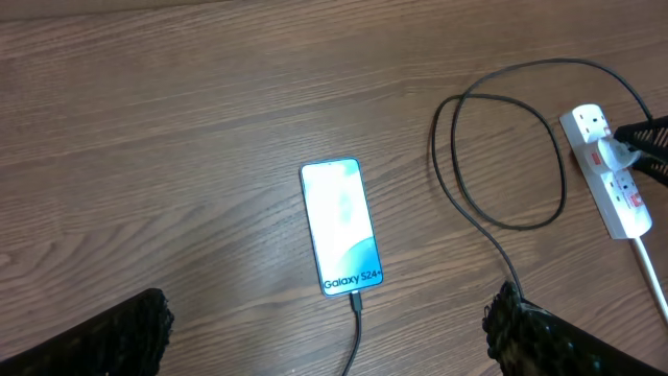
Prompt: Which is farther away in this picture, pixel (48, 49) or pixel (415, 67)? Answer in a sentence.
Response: For pixel (48, 49) versus pixel (415, 67), the deeper object is pixel (415, 67).

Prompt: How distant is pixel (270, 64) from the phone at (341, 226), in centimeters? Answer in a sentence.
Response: The straight-line distance between the phone at (341, 226) and pixel (270, 64) is 22.6 cm.

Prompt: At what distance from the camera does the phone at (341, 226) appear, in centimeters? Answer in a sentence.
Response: The distance between the lens and the phone at (341, 226) is 40.7 cm.

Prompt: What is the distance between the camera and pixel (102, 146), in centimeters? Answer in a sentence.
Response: Pixel (102, 146) lies at roughly 37.1 cm from the camera.

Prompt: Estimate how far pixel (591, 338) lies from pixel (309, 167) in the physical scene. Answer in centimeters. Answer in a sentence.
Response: The distance from pixel (309, 167) to pixel (591, 338) is 35.9 cm.

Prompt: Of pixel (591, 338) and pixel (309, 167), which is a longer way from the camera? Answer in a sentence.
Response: Comparing pixel (591, 338) with pixel (309, 167), the object at greater depth is pixel (309, 167).

